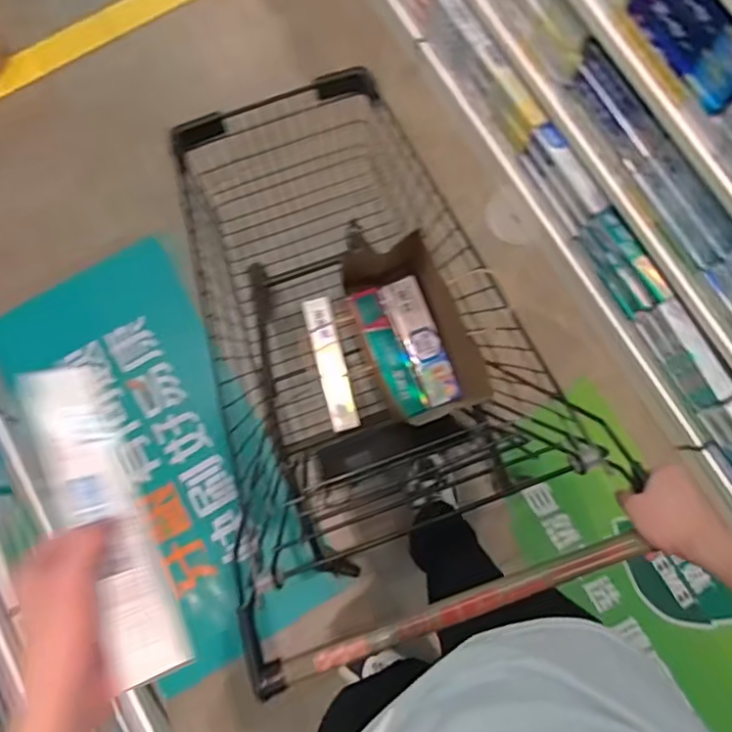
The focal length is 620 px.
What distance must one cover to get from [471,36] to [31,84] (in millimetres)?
1110

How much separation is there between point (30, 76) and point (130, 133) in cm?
27.4

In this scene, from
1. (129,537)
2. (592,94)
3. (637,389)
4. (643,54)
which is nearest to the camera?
(129,537)

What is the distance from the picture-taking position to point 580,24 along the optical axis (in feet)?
3.726

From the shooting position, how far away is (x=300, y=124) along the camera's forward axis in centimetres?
101.7

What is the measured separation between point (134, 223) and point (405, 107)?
0.965 metres

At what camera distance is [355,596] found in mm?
1463

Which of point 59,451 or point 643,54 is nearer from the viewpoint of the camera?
point 59,451

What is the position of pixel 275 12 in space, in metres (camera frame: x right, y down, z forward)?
(-0.270, -1.055, 1.839)

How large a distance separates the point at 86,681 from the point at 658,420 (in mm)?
1488

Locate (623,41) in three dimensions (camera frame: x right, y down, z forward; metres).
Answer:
(0.439, -0.552, 1.050)

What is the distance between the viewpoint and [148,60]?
1716 millimetres

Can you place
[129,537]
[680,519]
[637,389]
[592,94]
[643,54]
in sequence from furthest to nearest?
[637,389] → [592,94] → [643,54] → [680,519] → [129,537]

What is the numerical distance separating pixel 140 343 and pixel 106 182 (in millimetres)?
473

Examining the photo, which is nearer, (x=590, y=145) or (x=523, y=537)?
(x=590, y=145)

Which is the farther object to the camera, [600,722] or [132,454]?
[132,454]

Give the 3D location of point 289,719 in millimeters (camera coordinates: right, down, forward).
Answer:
(-186, 857, 1494)

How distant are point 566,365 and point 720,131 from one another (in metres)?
0.703

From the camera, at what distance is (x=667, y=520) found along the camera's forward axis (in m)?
0.619

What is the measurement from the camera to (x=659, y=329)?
1.354m

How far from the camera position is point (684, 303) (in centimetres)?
127.2

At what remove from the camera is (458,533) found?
1450 mm

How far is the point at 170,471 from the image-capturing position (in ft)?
5.013
